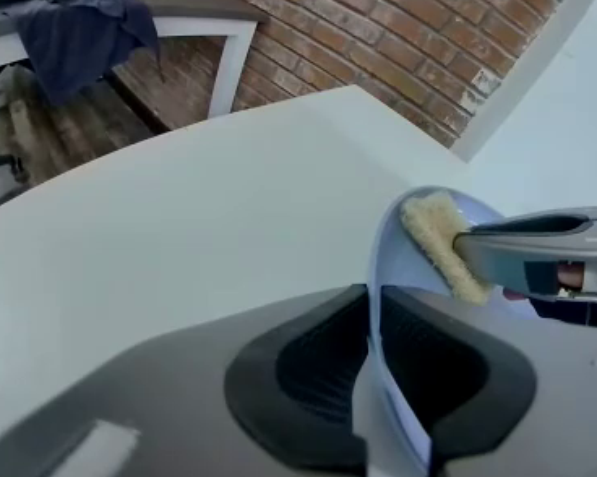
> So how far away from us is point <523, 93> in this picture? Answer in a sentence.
The estimated depth of point <523, 93> from the camera is 23.6 centimetres.
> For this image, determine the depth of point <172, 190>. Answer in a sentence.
Point <172, 190> lies at roughly 14.3 centimetres from the camera.
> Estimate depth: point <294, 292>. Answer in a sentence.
Point <294, 292> lies at roughly 13.8 centimetres from the camera.
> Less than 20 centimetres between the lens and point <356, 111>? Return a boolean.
false
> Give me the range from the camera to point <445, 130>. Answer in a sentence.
The image puts point <445, 130> at a depth of 49.0 centimetres.
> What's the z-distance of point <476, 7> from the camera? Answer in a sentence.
The depth of point <476, 7> is 27.2 centimetres.
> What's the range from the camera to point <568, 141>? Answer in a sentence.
The distance from the camera to point <568, 141> comes out to 22.4 centimetres.
